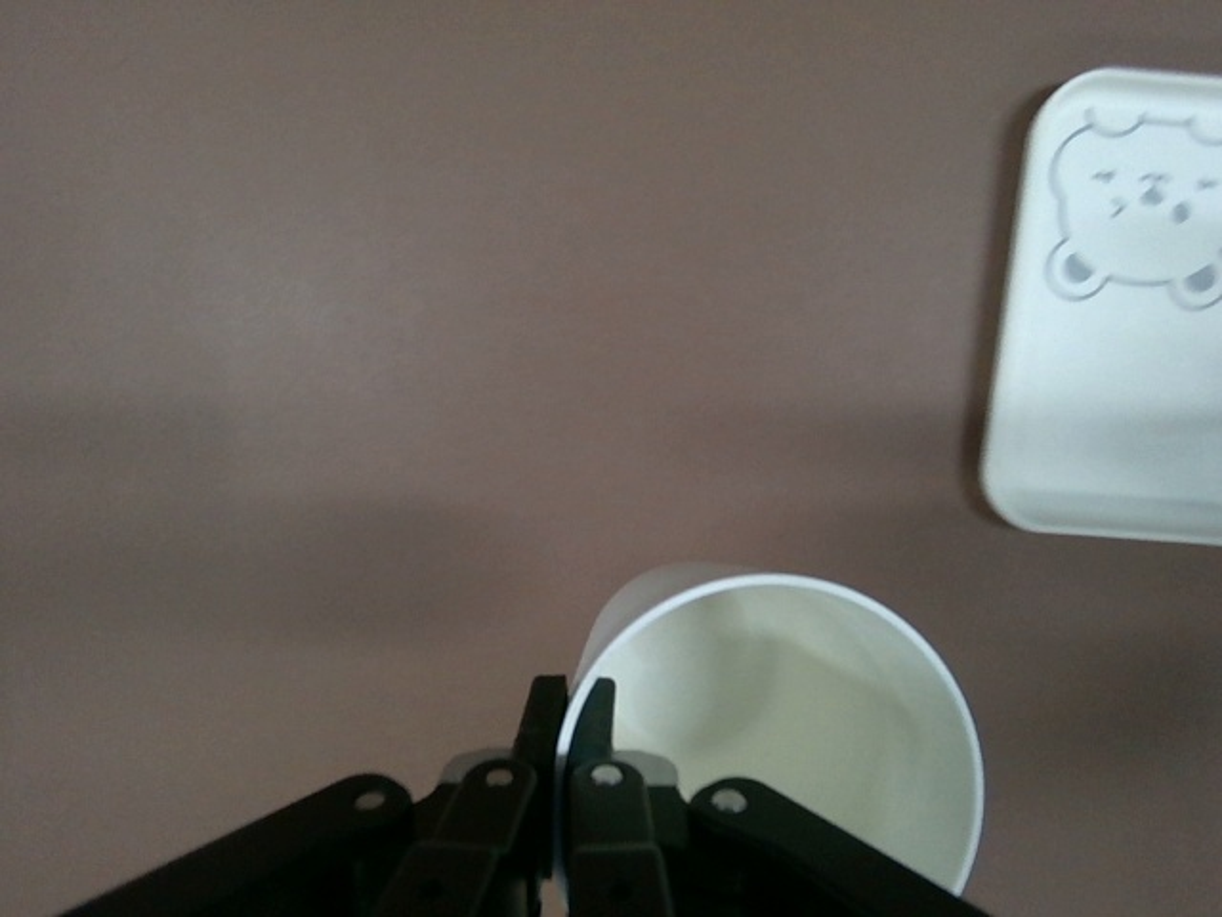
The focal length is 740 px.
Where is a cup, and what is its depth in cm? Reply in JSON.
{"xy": [783, 679], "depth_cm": 20.0}
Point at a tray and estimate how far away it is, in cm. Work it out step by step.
Pixel: (1104, 405)
Opposite edges: (1101, 71), (1101, 535)
Apparent size = 535 - 71 = 464 px
True size ~ 22.5 cm
Distance from the camera = focal length * true size / apparent size = 740 * 22.5 / 464 = 35.9 cm
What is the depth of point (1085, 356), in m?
0.37
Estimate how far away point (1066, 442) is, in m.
0.37
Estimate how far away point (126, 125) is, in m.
0.35
